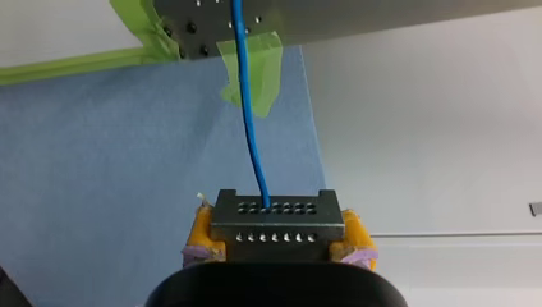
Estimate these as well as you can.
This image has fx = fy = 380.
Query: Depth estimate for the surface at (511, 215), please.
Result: Roughly 68.0 cm
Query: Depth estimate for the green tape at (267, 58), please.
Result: Roughly 42.8 cm
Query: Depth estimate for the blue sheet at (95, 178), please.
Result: Roughly 66.1 cm
